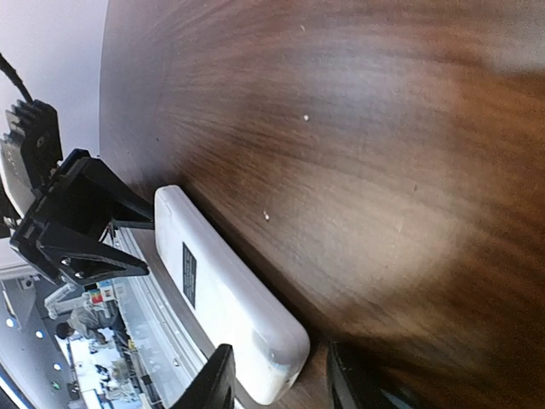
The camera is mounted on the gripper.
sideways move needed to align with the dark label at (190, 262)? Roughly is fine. 5 centimeters left
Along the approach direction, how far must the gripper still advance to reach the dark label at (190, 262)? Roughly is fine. 5 centimeters
